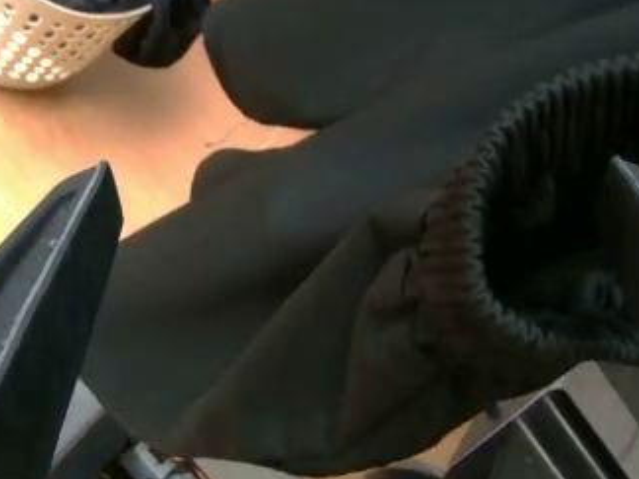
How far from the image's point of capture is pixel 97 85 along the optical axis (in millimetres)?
1308

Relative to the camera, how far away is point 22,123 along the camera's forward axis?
1179 millimetres

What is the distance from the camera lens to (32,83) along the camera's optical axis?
44.58 inches

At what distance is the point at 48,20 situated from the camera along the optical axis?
0.940 m

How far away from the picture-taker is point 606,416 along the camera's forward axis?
48.1 cm

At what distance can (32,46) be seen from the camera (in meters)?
1.009

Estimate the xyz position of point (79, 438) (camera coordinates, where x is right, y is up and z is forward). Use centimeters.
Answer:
(-31.7, -26.2, 85.2)

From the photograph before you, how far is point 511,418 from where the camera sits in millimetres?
467

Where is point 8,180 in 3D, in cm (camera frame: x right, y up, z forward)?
(-55.5, 10.7, 112.9)

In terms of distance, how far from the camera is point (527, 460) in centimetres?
45.3

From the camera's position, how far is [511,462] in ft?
1.456
